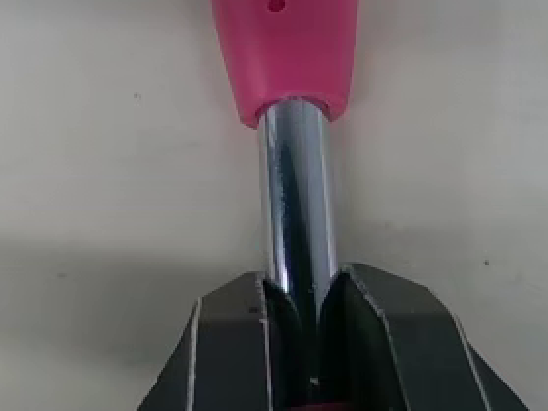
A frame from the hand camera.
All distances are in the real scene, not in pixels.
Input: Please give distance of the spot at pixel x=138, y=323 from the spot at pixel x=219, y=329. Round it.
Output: 3 centimeters
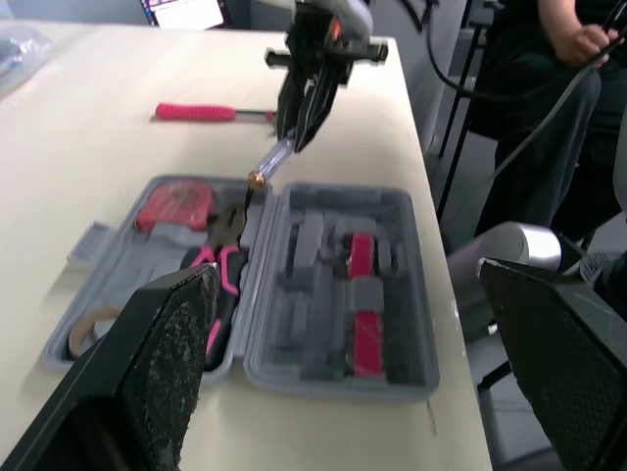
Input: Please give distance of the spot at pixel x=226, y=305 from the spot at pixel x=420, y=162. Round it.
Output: 26 centimeters
